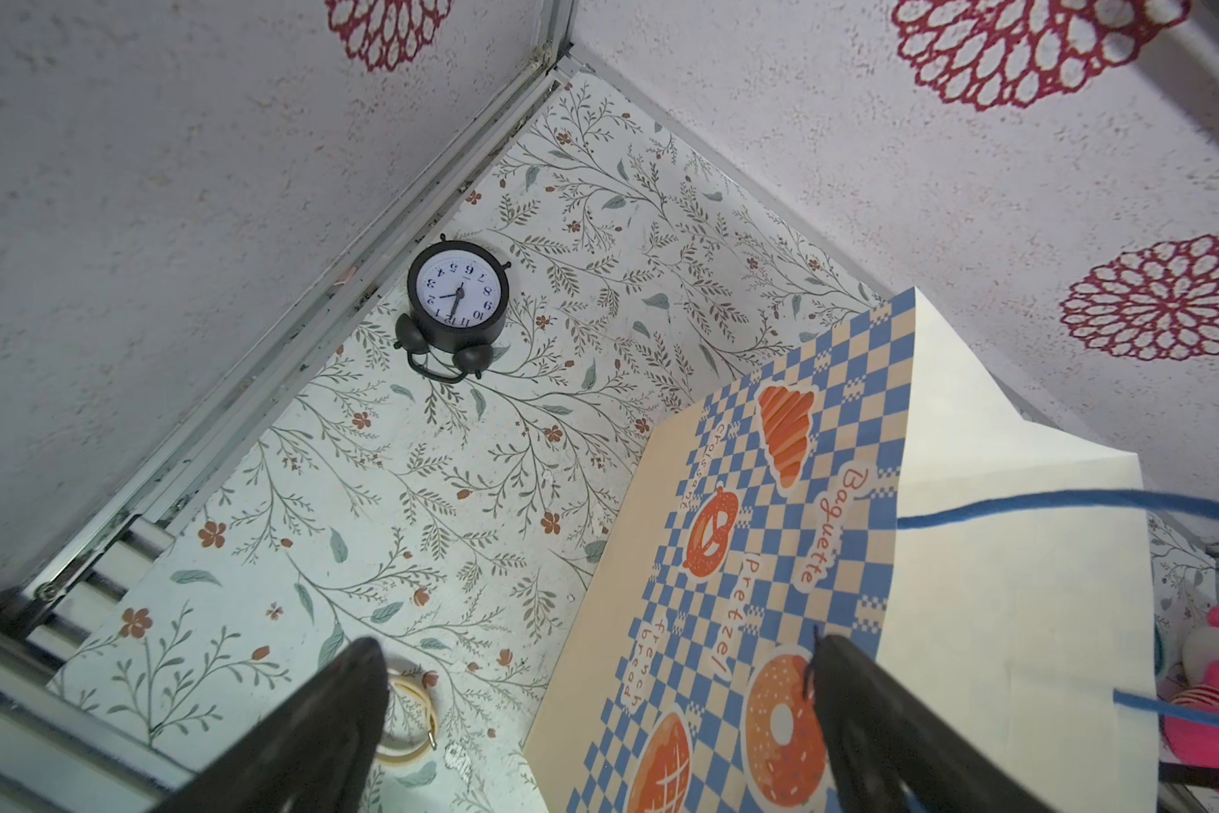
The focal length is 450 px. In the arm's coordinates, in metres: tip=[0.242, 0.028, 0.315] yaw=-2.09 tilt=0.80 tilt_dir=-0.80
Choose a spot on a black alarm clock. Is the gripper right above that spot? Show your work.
Black alarm clock: at (451, 320)
Spot straight below the gripper: (497, 582)
Error right in the picture: about -0.053 m
Error up in the picture: about 0.200 m
Picture right, in the arm's axes = (cos(yaw), sin(yaw)) = (cos(-2.09), sin(-2.09)) = (-0.496, -0.868)
Picture up, in the arm's axes = (-sin(yaw), cos(yaw)) = (0.868, -0.496)
Move = error right * picture right + error up * picture up = -0.053 * (-0.496, -0.868) + 0.200 * (0.868, -0.496) = (0.200, -0.053) m
Target = tip + move = (0.242, 0.028) + (0.200, -0.053) = (0.442, -0.025) m
Distance to move = sqrt(0.200^2 + (-0.053)^2) = 0.207 m
Lined up (within 0.02 m)? 0.207 >= 0.02, so no
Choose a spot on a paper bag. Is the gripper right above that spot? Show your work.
Paper bag: at (640, 738)
Spot straight below the gripper: (497, 582)
Error right in the picture: about 0.066 m
Error up in the picture: about -0.066 m
Picture right, in the arm's axes = (cos(yaw), sin(yaw)) = (cos(-2.09), sin(-2.09)) = (-0.496, -0.868)
Picture up, in the arm's axes = (-sin(yaw), cos(yaw)) = (0.868, -0.496)
Move = error right * picture right + error up * picture up = 0.066 * (-0.496, -0.868) + (-0.066) * (0.868, -0.496) = (-0.090, -0.025) m
Target = tip + move = (0.242, 0.028) + (-0.090, -0.025) = (0.152, 0.003) m
Distance to move = sqrt((-0.090)^2 + (-0.025)^2) = 0.093 m
Lined up (within 0.02 m)? 0.093 >= 0.02, so no
